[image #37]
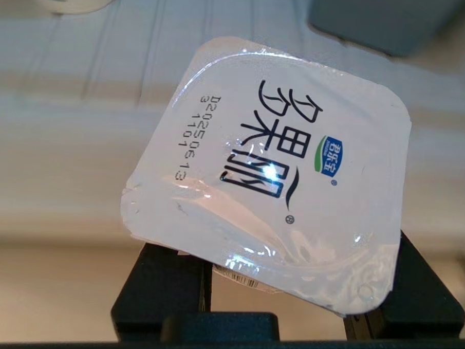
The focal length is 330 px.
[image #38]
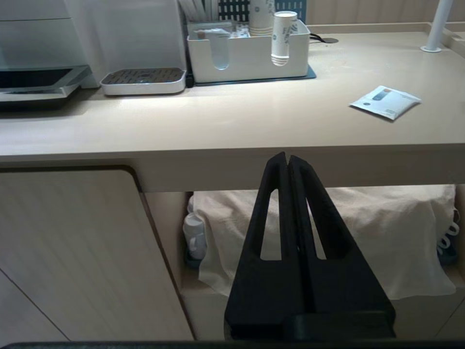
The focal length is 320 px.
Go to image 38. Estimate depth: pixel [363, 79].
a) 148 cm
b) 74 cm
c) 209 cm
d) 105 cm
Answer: b) 74 cm
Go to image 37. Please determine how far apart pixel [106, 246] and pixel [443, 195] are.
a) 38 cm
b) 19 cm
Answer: b) 19 cm
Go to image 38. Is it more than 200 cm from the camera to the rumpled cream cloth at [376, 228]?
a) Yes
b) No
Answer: b) No
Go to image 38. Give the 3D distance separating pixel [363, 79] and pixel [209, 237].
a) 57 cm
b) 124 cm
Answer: a) 57 cm
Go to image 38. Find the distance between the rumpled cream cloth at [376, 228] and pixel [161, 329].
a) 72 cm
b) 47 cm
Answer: a) 72 cm
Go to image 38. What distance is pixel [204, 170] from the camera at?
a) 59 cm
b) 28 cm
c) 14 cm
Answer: a) 59 cm
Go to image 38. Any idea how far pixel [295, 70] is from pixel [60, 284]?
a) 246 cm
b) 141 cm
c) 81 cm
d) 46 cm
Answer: c) 81 cm
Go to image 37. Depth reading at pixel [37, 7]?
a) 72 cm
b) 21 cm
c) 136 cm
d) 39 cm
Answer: b) 21 cm
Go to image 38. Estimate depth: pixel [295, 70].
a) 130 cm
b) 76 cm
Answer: b) 76 cm
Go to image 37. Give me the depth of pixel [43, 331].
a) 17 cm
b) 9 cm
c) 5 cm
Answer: a) 17 cm
